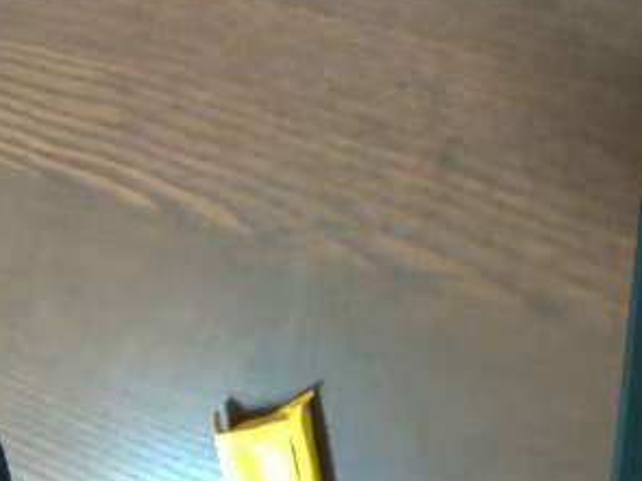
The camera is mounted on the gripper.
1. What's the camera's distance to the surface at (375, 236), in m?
0.405 m
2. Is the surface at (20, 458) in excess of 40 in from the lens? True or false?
false
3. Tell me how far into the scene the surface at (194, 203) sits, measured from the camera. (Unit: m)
0.421 m
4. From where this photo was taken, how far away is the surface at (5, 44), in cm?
45.1 cm
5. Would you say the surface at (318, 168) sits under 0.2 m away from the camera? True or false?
false
